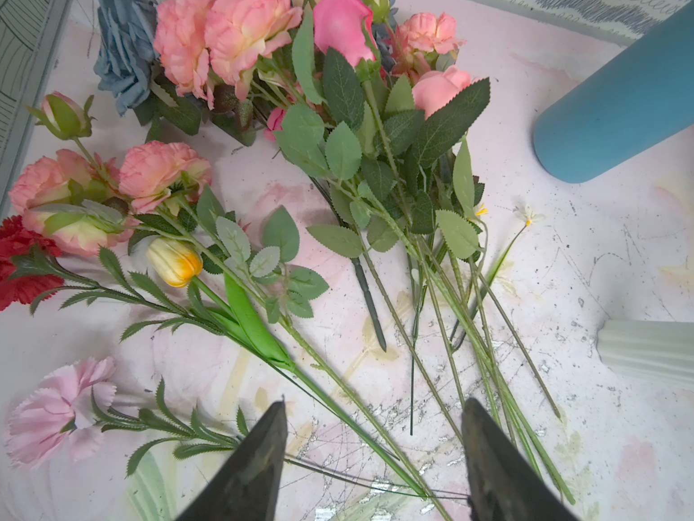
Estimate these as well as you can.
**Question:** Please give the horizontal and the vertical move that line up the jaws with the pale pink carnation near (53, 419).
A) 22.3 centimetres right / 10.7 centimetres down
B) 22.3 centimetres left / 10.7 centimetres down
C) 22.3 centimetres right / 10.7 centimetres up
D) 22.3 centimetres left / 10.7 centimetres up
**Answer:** B

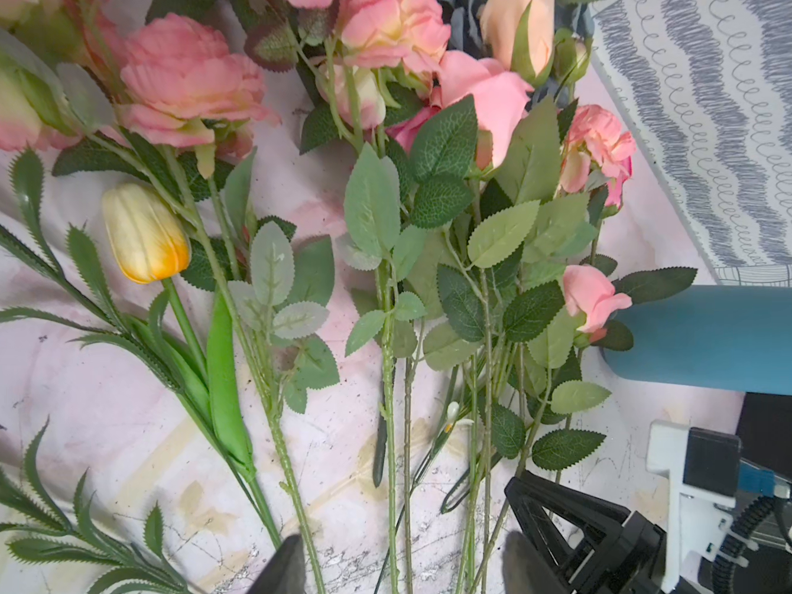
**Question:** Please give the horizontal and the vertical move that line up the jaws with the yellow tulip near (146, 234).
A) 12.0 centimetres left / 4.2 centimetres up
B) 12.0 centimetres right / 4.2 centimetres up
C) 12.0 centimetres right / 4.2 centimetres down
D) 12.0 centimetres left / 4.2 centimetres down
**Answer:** A

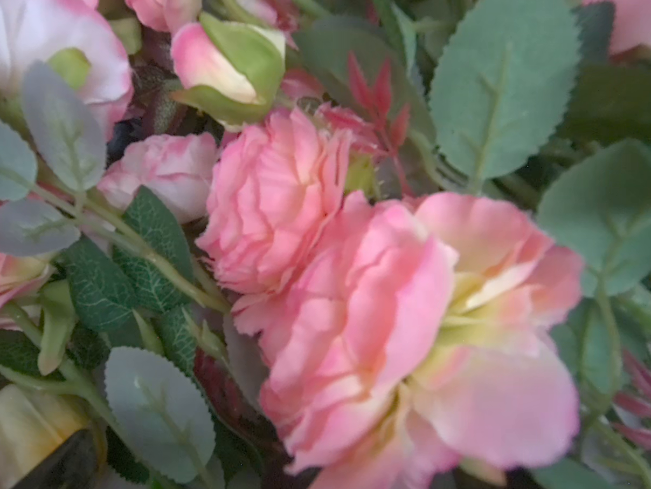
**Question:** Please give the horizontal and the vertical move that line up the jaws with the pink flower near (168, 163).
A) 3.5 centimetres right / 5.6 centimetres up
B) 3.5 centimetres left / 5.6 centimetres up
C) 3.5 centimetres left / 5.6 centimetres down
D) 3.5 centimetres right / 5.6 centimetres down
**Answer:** B

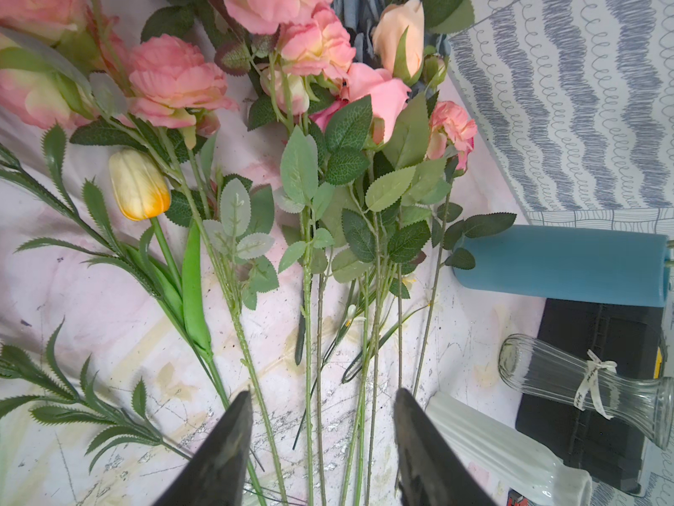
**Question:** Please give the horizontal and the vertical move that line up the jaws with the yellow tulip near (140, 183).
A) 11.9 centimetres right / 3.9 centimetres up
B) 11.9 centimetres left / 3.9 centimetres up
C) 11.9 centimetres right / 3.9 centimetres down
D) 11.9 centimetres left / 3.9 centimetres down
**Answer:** B

